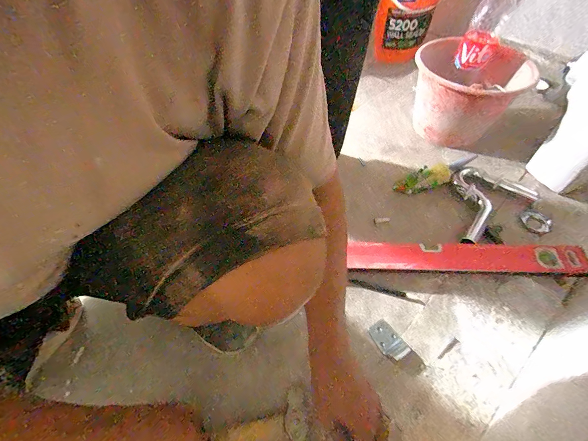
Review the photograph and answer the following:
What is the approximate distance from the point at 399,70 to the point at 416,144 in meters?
0.560

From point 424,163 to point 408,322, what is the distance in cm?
42.9

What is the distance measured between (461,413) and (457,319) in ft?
0.509

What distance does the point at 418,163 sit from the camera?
0.786 metres

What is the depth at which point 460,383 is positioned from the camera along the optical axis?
48.8 cm

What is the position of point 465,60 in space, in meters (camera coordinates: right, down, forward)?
(0.456, -0.424, 0.779)

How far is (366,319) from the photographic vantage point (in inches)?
21.70

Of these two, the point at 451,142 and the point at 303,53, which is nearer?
the point at 303,53

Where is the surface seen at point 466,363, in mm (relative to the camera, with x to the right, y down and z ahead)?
(296, 246, 505)

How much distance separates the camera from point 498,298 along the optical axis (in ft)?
1.858

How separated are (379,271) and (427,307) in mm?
111

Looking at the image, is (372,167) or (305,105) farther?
(372,167)

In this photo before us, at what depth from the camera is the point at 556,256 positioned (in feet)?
1.851

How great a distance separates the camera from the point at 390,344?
0.524 meters

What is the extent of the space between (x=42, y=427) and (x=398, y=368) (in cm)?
47.9

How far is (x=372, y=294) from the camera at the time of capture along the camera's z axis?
57.9 centimetres

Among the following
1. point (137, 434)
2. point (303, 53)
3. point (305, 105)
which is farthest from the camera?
point (137, 434)

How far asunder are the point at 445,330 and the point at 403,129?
1.917 feet

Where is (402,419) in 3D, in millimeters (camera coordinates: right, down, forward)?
(172, 314, 464)

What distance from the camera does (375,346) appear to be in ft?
1.727

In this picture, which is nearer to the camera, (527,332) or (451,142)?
(527,332)

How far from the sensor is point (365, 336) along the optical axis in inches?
21.11

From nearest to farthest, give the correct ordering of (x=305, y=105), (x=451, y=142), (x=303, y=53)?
1. (x=303, y=53)
2. (x=305, y=105)
3. (x=451, y=142)
